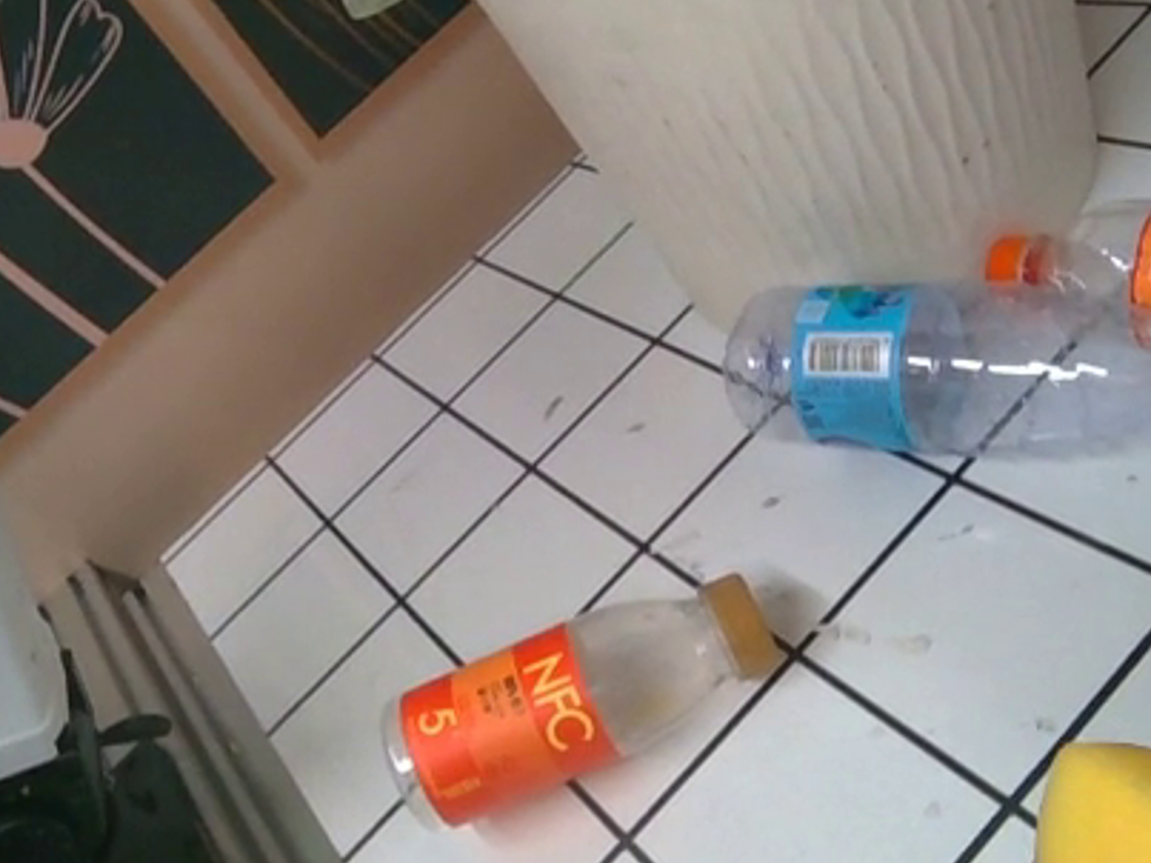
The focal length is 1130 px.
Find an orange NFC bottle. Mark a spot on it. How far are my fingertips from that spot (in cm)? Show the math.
Where the fingertips would meet: at (489, 811), depth ≈ 9.3 cm
Orange NFC bottle: at (566, 712), depth ≈ 42.9 cm
Forward = object depth − fingertip depth = 42.9 − 9.3 = 33.6 cm
Right of the fingertips ≈ 3.7 cm
Down from the fingertips ≈ 8.6 cm
Distance = √(forward² + right² + down²) = √(33.6² + 3.7² + 8.6²) = 34.9 cm
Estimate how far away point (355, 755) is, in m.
0.544
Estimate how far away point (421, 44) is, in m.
0.813
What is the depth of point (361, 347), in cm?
79.9
